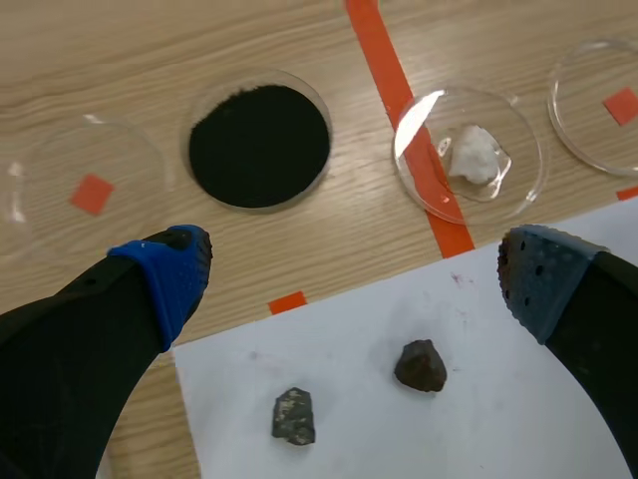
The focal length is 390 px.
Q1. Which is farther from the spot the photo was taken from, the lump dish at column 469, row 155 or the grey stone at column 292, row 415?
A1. lump dish

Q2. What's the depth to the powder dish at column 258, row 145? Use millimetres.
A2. 234

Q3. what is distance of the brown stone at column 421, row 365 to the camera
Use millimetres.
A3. 193

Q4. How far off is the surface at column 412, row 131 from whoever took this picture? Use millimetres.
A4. 241

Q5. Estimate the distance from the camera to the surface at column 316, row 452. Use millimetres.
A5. 201

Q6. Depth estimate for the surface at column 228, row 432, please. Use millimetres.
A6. 202

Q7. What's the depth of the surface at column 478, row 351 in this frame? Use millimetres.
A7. 213

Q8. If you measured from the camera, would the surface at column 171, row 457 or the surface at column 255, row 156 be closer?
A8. surface at column 171, row 457

